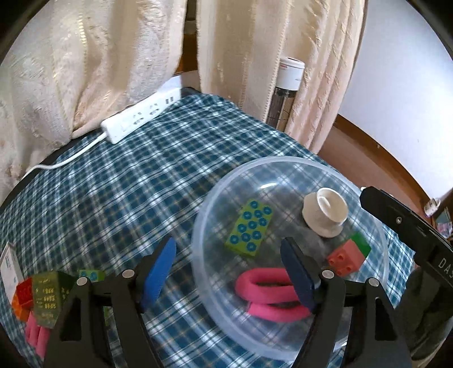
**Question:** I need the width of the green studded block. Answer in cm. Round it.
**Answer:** 3 cm

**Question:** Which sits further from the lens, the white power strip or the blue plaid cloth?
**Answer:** the white power strip

